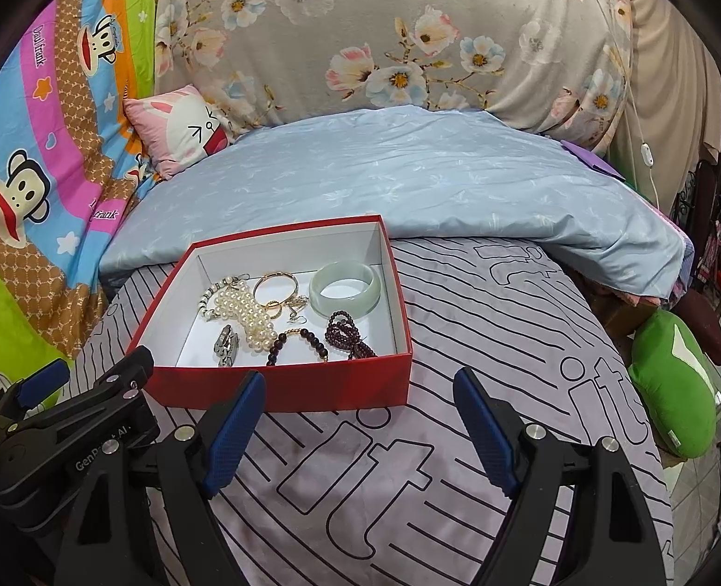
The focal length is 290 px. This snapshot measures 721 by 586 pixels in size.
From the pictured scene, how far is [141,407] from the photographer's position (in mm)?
79

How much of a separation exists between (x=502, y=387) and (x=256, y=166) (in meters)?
0.671

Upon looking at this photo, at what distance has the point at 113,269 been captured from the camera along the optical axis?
1.292ft

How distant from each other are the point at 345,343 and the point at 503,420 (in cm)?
18.6

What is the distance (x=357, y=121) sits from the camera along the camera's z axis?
2.858 ft

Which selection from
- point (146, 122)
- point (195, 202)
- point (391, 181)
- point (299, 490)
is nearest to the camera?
point (299, 490)

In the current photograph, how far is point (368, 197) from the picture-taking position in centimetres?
40.0

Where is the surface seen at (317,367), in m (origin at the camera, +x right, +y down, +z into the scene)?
(-0.025, 0.044, 0.165)

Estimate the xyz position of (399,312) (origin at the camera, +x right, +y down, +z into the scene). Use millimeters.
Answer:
(28, 14, 205)

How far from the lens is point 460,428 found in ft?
0.606

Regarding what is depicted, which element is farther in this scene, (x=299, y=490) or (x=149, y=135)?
(x=149, y=135)

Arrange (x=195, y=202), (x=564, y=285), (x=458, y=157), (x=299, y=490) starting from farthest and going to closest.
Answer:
(x=458, y=157) > (x=195, y=202) > (x=564, y=285) > (x=299, y=490)

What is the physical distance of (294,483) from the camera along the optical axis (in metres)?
0.166

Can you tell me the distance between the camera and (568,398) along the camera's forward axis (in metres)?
0.179

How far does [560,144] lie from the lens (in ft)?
2.500

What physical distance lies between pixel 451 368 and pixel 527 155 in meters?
0.682

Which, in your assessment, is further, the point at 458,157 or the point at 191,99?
the point at 191,99

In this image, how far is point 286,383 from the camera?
17.6 cm

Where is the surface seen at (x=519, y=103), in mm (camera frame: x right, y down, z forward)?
(589, -707, 778)

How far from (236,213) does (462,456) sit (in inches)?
17.27

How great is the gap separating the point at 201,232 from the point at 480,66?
41.47 inches

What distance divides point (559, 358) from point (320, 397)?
206mm

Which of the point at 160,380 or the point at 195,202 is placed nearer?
the point at 160,380
